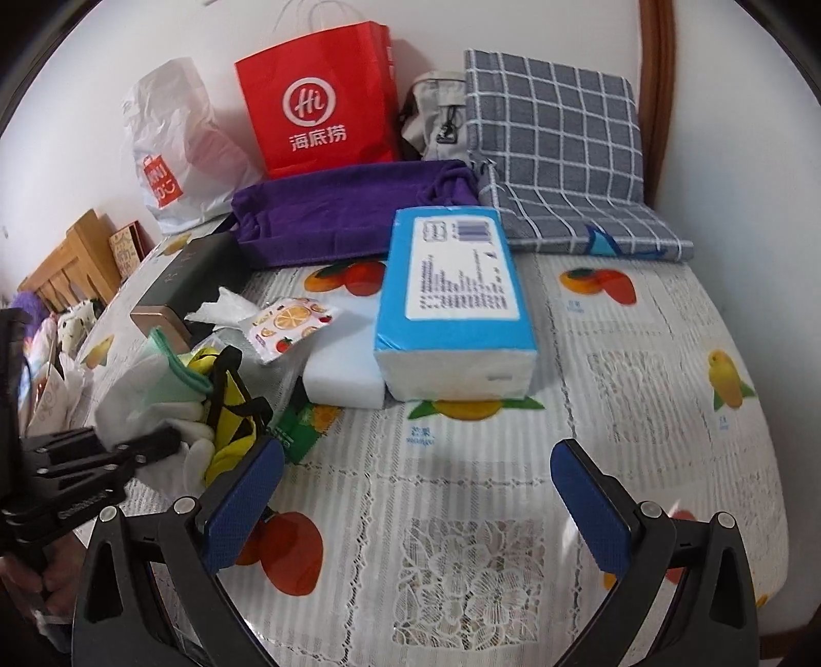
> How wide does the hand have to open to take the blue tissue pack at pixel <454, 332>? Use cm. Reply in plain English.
In reality, the blue tissue pack at pixel <454, 332> is 8.4 centimetres wide.
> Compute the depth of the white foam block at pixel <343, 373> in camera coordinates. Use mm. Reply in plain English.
In this image, the depth of the white foam block at pixel <343, 373> is roughly 185 millimetres.
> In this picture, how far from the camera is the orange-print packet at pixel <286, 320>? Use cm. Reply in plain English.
In camera coordinates, the orange-print packet at pixel <286, 320> has a depth of 20.2 centimetres.
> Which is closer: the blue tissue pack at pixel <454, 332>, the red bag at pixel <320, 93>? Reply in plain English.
In the comparison between the blue tissue pack at pixel <454, 332> and the red bag at pixel <320, 93>, the closer to the camera is the blue tissue pack.
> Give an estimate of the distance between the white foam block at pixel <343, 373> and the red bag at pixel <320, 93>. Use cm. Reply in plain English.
Measured in 3D, the distance from the white foam block at pixel <343, 373> to the red bag at pixel <320, 93> is 43.1 centimetres.
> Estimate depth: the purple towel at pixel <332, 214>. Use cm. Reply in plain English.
Measured from the camera, the purple towel at pixel <332, 214> is 37.8 centimetres away.
